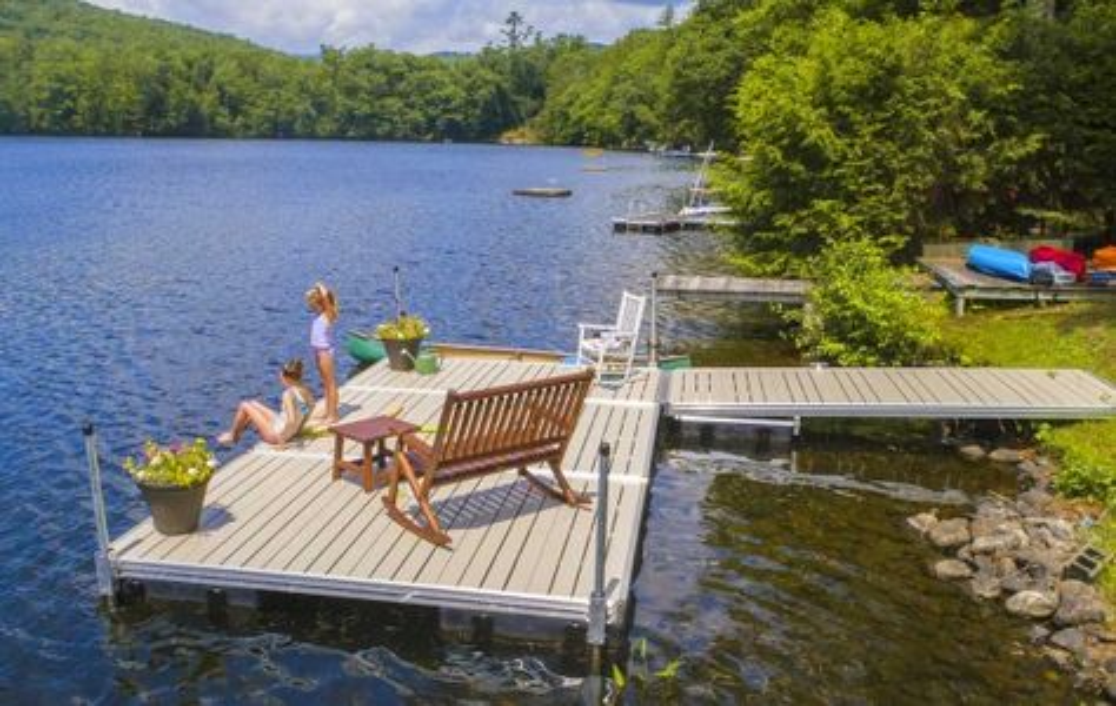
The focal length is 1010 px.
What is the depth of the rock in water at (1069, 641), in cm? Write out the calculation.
Edge pixels: (1049, 640), (1085, 640)
Physical span ≈ 36.9 cm
Apparent span = 1085 - 1049 = 36 px
Distance = focal length × physical span / apparent span = 1010 × 36.9 / 36 = 1035.2 cm
